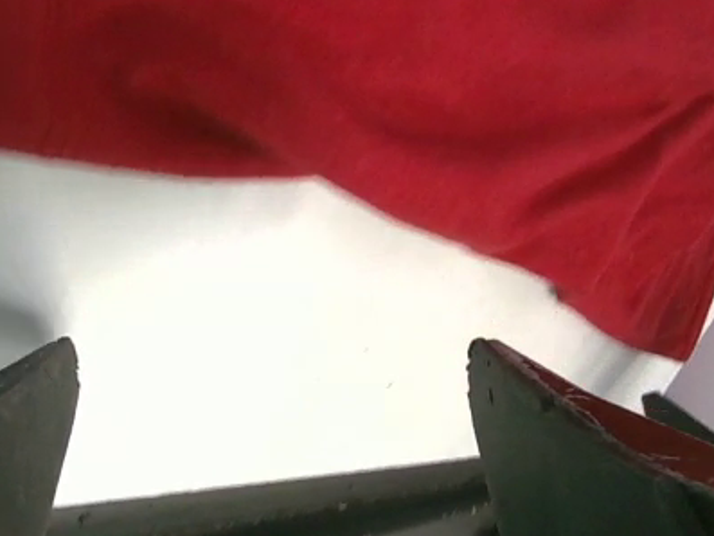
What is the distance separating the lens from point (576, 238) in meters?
0.307

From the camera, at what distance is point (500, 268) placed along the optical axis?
301 mm

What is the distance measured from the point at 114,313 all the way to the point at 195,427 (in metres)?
0.057

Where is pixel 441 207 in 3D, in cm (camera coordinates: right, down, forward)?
(2.3, -1.7, 20.3)

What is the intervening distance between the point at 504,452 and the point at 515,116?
124 mm

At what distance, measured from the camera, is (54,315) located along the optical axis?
0.142 m

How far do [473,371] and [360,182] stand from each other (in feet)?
0.175

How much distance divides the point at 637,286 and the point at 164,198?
0.348 metres

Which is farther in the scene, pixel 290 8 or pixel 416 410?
pixel 416 410

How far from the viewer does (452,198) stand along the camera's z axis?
20.6cm

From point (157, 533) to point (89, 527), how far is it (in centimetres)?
3.4

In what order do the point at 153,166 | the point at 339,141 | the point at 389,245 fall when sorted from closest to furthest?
the point at 153,166 → the point at 339,141 → the point at 389,245

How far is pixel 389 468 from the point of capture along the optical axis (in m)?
0.335

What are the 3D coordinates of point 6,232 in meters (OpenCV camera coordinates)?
(-0.065, -0.007, 0.124)

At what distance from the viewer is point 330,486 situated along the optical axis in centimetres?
30.2

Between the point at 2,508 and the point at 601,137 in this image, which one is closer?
the point at 2,508

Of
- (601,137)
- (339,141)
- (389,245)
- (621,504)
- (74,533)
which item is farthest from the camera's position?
(601,137)

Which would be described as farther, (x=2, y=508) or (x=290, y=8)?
(x=290, y=8)

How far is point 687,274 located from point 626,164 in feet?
0.823

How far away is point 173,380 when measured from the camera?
18.1cm

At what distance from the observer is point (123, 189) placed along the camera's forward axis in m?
0.140

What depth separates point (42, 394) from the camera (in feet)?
0.399

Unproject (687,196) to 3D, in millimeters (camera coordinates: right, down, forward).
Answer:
(168, -36, 379)
